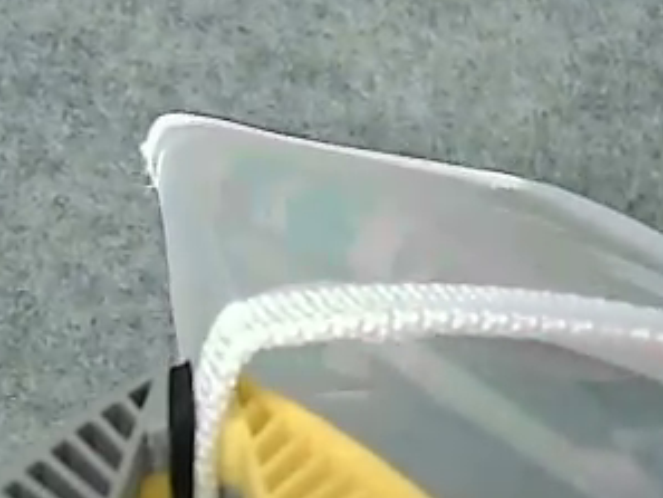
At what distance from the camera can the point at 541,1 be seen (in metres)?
0.354

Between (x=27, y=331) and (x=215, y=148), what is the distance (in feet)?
0.263

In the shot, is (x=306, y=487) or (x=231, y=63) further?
(x=231, y=63)

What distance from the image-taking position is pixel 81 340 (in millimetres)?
300

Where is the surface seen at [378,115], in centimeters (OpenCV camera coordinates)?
(1.5, -4.4, 33.3)

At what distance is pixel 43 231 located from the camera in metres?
0.300

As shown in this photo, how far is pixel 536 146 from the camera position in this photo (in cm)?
34.7

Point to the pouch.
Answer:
[445, 251]

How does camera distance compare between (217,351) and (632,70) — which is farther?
(632,70)

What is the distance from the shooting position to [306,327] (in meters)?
0.133

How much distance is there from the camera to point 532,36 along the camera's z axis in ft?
1.154

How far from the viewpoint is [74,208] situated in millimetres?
303

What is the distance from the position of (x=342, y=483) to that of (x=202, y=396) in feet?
0.085

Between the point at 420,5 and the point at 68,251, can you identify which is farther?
the point at 420,5

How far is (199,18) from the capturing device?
0.321 m

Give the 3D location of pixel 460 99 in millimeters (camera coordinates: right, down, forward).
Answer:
(43, -50, 342)

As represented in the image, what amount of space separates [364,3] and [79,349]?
146 mm

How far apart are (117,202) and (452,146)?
0.367 feet
